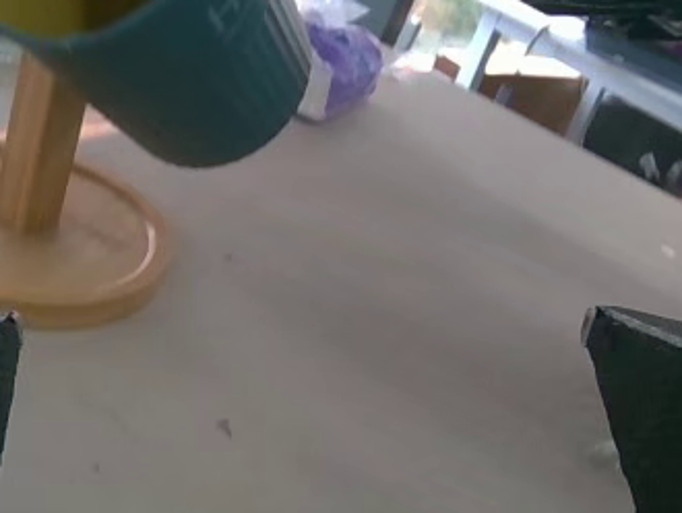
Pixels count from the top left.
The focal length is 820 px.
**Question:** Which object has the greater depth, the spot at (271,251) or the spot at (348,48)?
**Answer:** the spot at (348,48)

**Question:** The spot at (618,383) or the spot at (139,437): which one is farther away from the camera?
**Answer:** the spot at (139,437)

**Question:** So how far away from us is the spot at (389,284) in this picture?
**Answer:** 41.7 cm

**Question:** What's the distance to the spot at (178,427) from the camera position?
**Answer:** 26.9 cm

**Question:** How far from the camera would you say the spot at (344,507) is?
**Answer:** 26.7 cm

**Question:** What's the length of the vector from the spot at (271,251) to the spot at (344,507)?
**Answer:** 16.3 cm

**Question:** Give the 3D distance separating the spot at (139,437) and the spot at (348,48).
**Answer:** 42.8 cm

